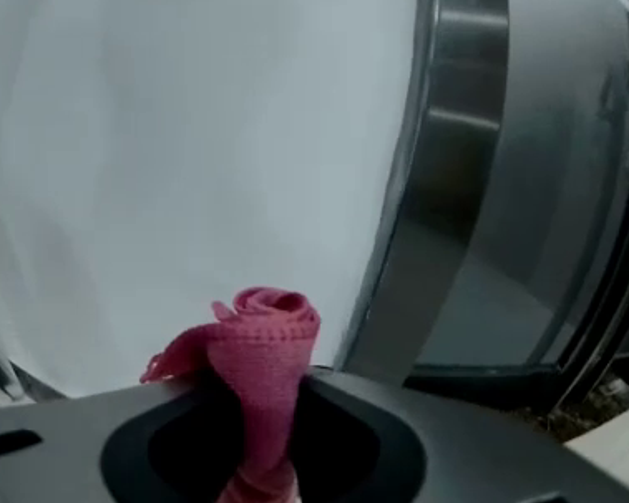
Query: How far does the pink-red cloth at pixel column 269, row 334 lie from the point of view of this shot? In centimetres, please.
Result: Estimated at 8 centimetres.
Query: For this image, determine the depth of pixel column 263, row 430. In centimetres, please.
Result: The depth is 8 centimetres.
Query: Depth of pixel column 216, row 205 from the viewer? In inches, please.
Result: Close to 9 inches.
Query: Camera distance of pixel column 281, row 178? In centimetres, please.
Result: Pixel column 281, row 178 sits about 23 centimetres away.
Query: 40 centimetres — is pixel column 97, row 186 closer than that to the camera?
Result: yes
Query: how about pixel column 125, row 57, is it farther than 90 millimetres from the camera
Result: yes
